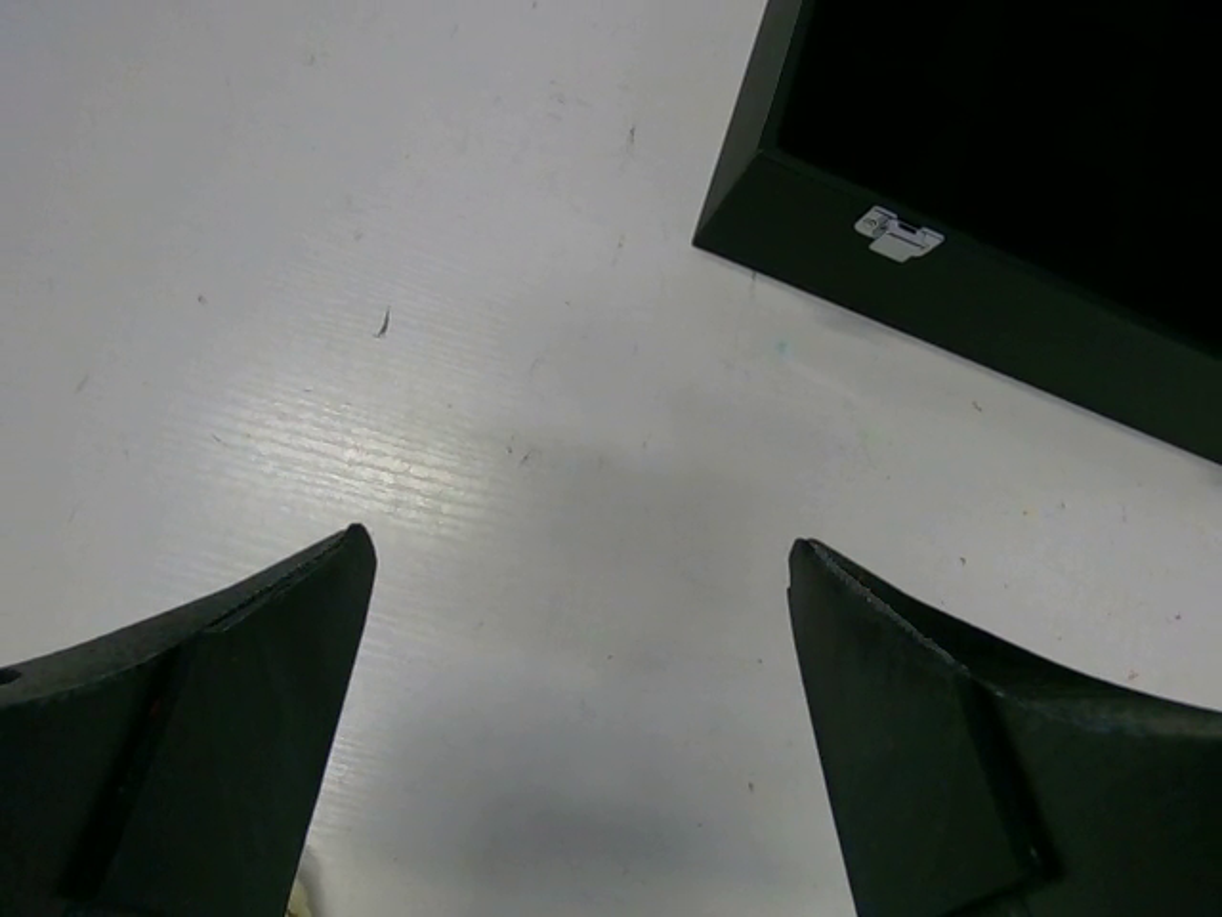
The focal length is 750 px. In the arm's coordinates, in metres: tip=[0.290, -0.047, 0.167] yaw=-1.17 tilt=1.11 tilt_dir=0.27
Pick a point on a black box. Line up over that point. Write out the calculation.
Black box: at (982, 172)
Spot straight below the gripper: (499, 586)
Gap right in the image ≈ 0.202 m
Gap up in the image ≈ 0.184 m
Image right, in the arm's axes = (cos(yaw), sin(yaw)) = (cos(-1.17), sin(-1.17)) = (0.390, -0.921)
Image up, in the arm's axes = (-sin(yaw), cos(yaw)) = (0.921, 0.390)
Move = gap right × image right + gap up × image up = 0.202 × (0.390, -0.921) + 0.184 × (0.921, 0.390) = (0.248, -0.114) m
New position = tip + move = (0.290, -0.047) + (0.248, -0.114) = (0.538, -0.161) m
Distance to move = √(0.248² + (-0.114)²) = 0.273 m
Already lined up (within 0.02 m)? 0.273 ≥ 0.02, so no
